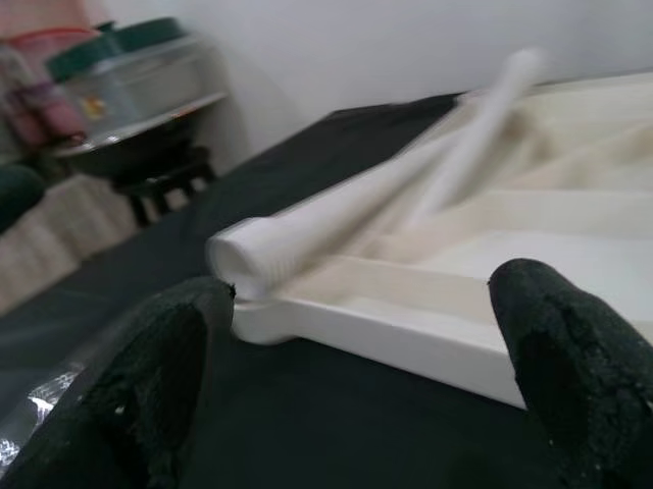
Depth to the spot at pixel (97,242), please. Use centimetres. Answer in JSON.
Answer:
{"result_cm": 105.7}
From the camera's viewpoint, is the spot at pixel (608,373) closer in than the spot at pixel (442,203)? Answer in JSON.
Answer:
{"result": true}
So is the spot at pixel (350,95) further from the camera than 100 cm, would you say? Answer in JSON.
Answer:
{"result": false}
How far away does the spot at pixel (388,369) sit from the point where this was shot? Use centimetres. Answer in JSON.
Answer:
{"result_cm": 23.4}
Is the spot at pixel (189,182) at less than 70 cm from the camera? Answer in JSON.
Answer:
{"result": false}
How far back from the lens is the spot at pixel (168,65)? Use centimetres. Answer in JSON.
Answer:
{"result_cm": 89.1}
how far between the spot at pixel (168,65) and the spot at pixel (608,373)
Use centimetres. Answer in JSON.
Answer:
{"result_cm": 99.9}
